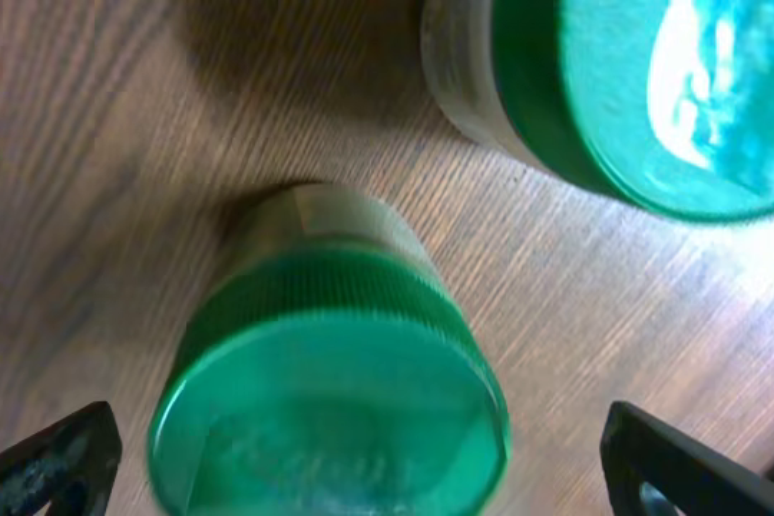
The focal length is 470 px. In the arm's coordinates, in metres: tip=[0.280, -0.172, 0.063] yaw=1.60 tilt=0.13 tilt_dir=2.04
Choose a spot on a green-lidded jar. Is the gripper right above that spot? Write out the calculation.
Green-lidded jar: at (333, 409)
Spot straight below the gripper: (364, 427)
Offset right in the image ≈ -0.007 m
Offset up in the image ≈ 0.013 m
Image right, in the arm's axes = (cos(yaw), sin(yaw)) = (cos(1.60), sin(1.60)) = (-0.029, 1.000)
Image up, in the arm's axes = (-sin(yaw), cos(yaw)) = (-1.000, -0.029)
Move = offset right × image right + offset up × image up = -0.007 × (-0.029, 1.000) + 0.013 × (-1.000, -0.029) = (-0.013, -0.007) m
New position = tip + move = (0.280, -0.172) + (-0.013, -0.007) = (0.267, -0.179) m
Length of the move = √((-0.013)² + (-0.007)²) = 0.015 m
Lined up (within 0.02 m)? 0.015 < 0.02, so yes
